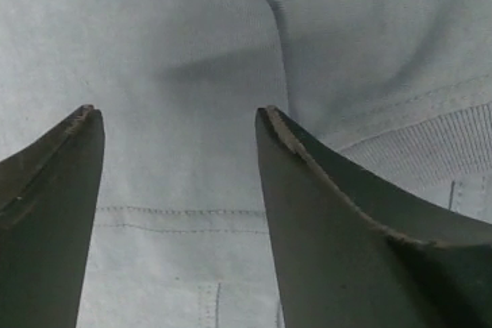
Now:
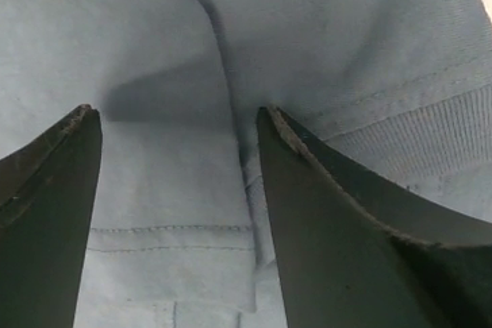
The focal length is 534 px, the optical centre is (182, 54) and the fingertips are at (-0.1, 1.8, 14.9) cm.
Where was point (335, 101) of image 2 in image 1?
[389, 98]
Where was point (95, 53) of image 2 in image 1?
[163, 43]
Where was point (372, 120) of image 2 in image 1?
[424, 118]
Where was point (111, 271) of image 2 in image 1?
[161, 251]
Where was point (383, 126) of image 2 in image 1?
[434, 123]
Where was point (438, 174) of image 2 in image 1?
[483, 172]
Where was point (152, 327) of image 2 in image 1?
[194, 309]
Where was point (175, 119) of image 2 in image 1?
[236, 107]
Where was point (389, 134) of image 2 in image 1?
[439, 131]
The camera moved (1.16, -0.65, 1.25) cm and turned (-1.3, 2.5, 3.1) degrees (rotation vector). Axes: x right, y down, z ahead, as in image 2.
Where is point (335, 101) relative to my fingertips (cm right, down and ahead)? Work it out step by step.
In image 1: (389, 98)
Lens distortion: small
With the camera's turn undone = (389, 98) rotated by (1.3, -2.5, -3.1) degrees = (364, 75)
Shift in x = 364 - 335 = 29 px
Pixels from centre = 364 - 182 = 182 px
Depth = (focal length * move right - pixels from centre * move ahead) / shift = (534 * 1.16 - 182 * 1.25) / 29 = (619.44 - 227.5) / 29 = 391.94 / 29 = 13.5 cm
Right of the camera = (x - centre x) * depth / focal length = (335 - 182) * 13.5 / 534 = 3.9 cm
Down from the camera = (y - centre y) * depth / focal length = (101 - 54) * 13.5 / 534 = 1.2 cm
From the fingertips = (right, down, depth) - fingertips = (3.9, 1.2, 13.5) - (-0.1, 1.8, 14.9) = (4.0, -0.6, -1.4) cm
Would closing now pinch that exact spot? maybe
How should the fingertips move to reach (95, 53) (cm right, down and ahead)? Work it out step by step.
In image 1: (163, 43)
Lens distortion: small
With the camera's turn undone = (163, 43) rotated by (1.3, -2.5, -3.1) degrees = (139, 33)
Shift in x = 139 - 95 = 44 px
Pixels from centre = 139 - 182 = -43 px
Depth = (focal length * move right - pixels from centre * move ahead) / shift = (534 * 1.16 - (-43) * 1.25) / 44 = (619.44 - (-53.75)) / 44 = 673.19 / 44 = 15.3 cm
Right of the camera = (x - centre x) * depth / focal length = (95 - 182) * 15.3 / 534 = -2.5 cm
Down from the camera = (y - centre y) * depth / focal length = (53 - 54) * 15.3 / 534 = 0.0 cm
From the fingertips = (right, down, depth) - fingertips = (-2.5, 0.0, 15.3) - (-0.1, 1.8, 14.9) = (-2.4, -1.8, 0.4) cm
Would closing now pinch that exact spot? no
